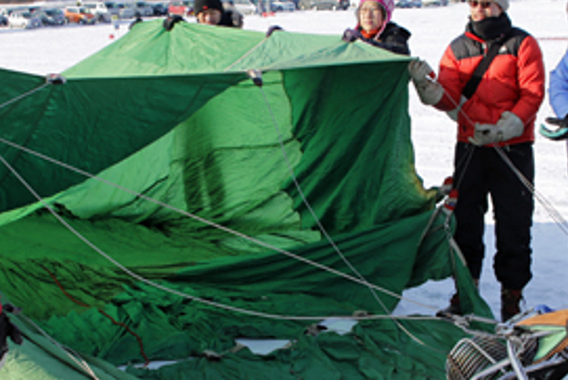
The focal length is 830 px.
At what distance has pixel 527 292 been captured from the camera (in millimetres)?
4316

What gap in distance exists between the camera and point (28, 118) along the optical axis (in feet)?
12.4

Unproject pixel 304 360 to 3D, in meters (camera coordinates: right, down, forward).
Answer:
(0.09, 0.71, 3.46)

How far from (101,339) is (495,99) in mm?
2148

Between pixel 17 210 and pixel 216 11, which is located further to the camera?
pixel 216 11

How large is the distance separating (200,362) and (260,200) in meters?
1.31

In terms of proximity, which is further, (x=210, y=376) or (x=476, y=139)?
(x=476, y=139)

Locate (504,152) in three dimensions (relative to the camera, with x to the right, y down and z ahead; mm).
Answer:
(1055, -180, 3969)

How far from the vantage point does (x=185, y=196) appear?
466 centimetres

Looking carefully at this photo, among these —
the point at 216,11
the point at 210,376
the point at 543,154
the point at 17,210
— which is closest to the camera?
the point at 210,376

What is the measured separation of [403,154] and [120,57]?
5.58 feet

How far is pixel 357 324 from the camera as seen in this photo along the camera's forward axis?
3.85 m

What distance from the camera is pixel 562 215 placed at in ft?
18.9

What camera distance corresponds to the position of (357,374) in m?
3.34

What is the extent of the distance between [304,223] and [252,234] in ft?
1.07

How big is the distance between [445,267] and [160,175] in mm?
1660

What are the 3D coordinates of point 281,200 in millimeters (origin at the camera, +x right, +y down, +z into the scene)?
(-12, 58, 4484)

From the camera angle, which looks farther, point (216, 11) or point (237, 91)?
point (216, 11)

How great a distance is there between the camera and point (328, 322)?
3.96 m

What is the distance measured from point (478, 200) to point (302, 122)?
0.98 m

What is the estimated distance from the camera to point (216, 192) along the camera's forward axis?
464 cm

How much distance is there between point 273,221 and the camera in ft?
14.8

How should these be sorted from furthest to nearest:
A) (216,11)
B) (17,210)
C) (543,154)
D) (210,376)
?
(543,154) → (216,11) → (17,210) → (210,376)
